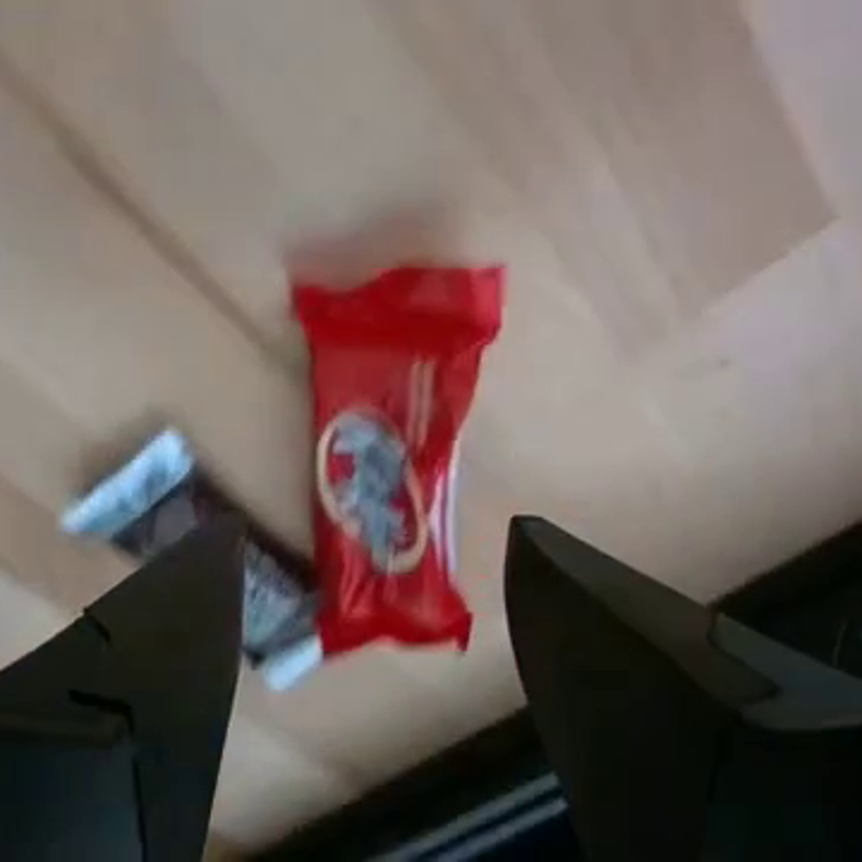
Q: What tool-frame translation puts the tip on the red candy at pixel (401, 334)?
A: It's 3 mm to the right, 23 mm up and 37 mm forward.
